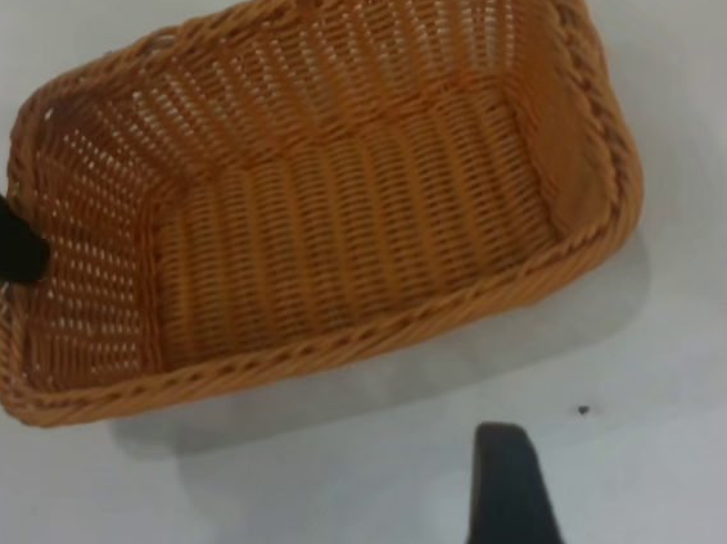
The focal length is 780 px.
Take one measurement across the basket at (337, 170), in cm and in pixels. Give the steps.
Physical span ≈ 26.2 cm
Edge pixels: (53, 252), (608, 85)
Span in pixels = √((608 - 53)² + (252 - 85)²) = 580 px
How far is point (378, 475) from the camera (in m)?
0.375
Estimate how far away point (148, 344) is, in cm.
41.7
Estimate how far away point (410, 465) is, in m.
0.372
